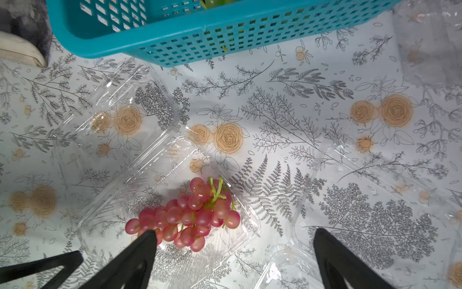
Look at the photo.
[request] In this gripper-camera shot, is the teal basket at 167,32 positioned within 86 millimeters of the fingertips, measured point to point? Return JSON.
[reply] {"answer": false}
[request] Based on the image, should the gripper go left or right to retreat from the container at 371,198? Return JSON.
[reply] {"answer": "left"}
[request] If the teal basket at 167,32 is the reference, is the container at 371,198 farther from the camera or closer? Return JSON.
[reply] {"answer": "farther"}
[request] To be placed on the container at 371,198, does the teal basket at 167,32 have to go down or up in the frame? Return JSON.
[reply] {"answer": "down"}
